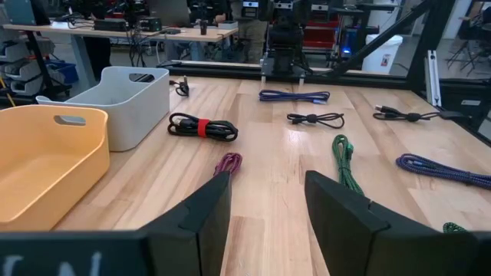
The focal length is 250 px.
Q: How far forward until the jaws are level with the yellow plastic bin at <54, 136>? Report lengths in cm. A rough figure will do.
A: 24 centimetres.
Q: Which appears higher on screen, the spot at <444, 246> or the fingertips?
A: The fingertips.
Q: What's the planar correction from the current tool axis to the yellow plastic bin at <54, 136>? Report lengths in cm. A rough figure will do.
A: 29 centimetres to the left, 6 centimetres down.
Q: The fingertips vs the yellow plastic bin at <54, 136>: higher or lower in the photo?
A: Lower.
